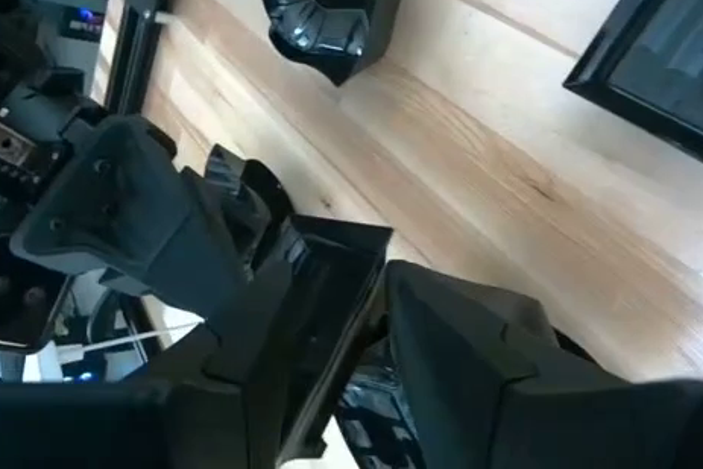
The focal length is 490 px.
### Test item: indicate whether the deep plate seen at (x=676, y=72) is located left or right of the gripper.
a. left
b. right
b

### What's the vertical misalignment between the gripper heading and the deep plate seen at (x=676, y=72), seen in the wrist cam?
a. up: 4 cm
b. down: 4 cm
a

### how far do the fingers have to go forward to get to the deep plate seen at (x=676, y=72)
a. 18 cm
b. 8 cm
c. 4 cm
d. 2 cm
b

